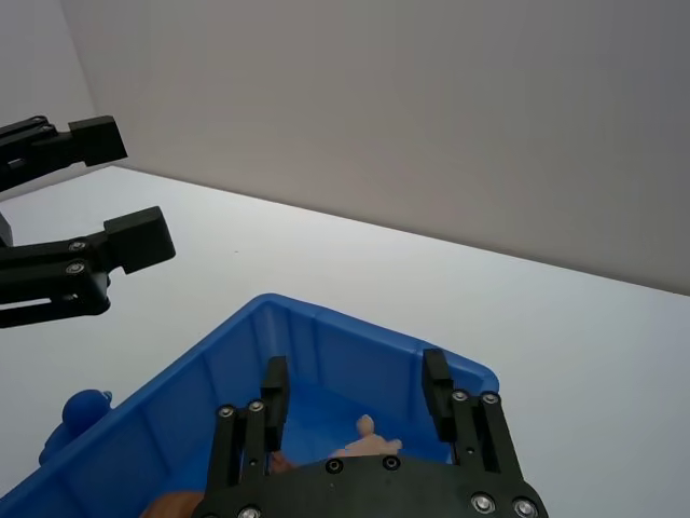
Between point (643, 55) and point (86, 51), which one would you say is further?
point (86, 51)

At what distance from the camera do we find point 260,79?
0.565m

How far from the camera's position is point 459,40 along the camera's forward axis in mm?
422

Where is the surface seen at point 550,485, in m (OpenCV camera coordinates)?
(0.129, 0.140, 0.261)

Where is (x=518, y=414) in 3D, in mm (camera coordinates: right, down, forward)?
(127, 113, 306)

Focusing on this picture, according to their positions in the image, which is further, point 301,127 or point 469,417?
point 301,127

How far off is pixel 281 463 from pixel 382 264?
28.1 cm

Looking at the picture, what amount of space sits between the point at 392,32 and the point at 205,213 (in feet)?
1.165

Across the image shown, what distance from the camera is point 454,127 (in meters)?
0.466

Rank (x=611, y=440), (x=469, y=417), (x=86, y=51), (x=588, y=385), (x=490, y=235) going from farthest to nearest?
(x=86, y=51) > (x=490, y=235) > (x=588, y=385) > (x=611, y=440) > (x=469, y=417)

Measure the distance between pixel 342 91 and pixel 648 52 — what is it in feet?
1.000

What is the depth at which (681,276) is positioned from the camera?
418 millimetres

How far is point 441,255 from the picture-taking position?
497 millimetres

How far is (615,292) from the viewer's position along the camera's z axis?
419 mm

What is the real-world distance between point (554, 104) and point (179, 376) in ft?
1.323

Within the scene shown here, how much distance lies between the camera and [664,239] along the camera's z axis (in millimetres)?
410

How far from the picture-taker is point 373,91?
0.494 m

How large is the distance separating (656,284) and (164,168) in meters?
0.756

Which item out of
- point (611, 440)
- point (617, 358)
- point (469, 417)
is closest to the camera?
point (469, 417)

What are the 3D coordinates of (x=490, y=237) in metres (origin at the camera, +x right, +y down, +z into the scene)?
(0.175, -0.026, 0.504)

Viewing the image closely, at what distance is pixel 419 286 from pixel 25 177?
0.350 meters

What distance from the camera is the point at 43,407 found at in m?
0.339

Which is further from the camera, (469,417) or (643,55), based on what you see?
(643,55)
